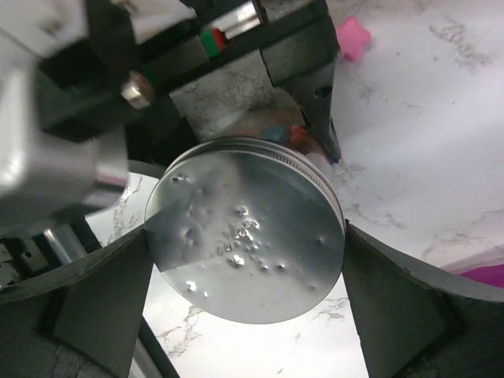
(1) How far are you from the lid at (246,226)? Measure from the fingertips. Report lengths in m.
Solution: 0.027
